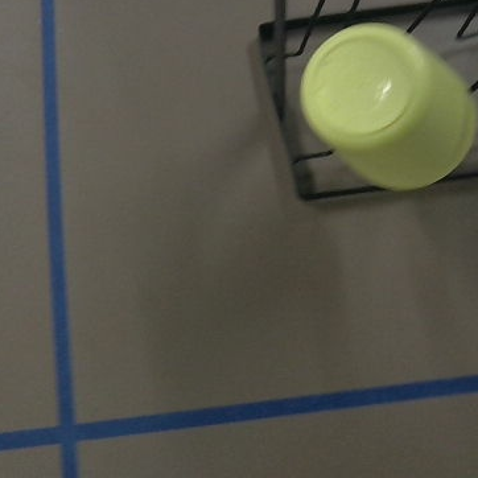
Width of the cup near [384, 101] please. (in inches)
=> around 2.4 in
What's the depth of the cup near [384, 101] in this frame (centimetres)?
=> around 25.8 cm
